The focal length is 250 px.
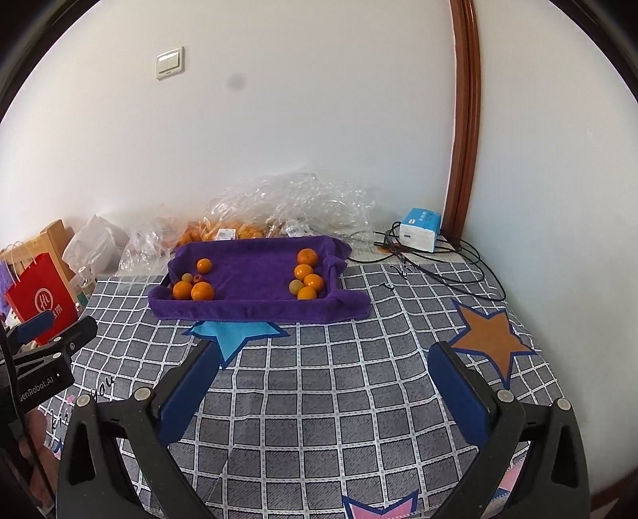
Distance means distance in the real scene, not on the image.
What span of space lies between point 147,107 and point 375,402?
857 millimetres

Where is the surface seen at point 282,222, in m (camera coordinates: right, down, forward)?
(-0.099, -0.117, 0.573)

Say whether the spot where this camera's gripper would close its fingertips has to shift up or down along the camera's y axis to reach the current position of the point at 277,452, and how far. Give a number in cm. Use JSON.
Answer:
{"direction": "down", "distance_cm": 16.0}

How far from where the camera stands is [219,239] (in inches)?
22.27

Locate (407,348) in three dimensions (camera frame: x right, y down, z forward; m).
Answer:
(0.119, 0.109, 0.325)

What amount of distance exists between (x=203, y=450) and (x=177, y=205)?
648 mm

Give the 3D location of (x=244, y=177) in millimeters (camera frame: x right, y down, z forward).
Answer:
(-212, -252, 598)

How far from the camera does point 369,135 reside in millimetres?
563

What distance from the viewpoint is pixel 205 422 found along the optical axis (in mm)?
230

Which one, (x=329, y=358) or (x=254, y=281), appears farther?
(x=254, y=281)

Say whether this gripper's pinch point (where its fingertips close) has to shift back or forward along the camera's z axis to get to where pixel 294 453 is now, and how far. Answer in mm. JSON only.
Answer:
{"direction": "forward", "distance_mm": 82}

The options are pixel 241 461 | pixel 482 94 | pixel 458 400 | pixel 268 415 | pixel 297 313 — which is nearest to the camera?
pixel 458 400

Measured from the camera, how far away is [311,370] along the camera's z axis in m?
0.305

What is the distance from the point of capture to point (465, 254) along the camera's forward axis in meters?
0.583

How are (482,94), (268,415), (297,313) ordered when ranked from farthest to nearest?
1. (482,94)
2. (297,313)
3. (268,415)

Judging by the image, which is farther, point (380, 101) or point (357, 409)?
point (380, 101)

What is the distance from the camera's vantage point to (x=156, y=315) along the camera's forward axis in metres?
0.361

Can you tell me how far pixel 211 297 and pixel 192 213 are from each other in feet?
1.242

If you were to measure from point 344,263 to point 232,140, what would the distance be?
0.437 meters

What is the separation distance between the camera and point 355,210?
58.5 cm

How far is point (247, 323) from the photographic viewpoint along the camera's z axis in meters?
0.372

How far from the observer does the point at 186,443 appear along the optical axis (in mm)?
202

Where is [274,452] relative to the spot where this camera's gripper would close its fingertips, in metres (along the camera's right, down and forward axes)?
(-0.056, 0.160, 0.081)

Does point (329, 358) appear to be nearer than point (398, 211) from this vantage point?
Yes

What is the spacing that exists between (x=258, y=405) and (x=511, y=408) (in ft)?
0.893

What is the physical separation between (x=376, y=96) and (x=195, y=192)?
21.94 inches

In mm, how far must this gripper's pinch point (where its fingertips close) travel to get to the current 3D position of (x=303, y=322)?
253
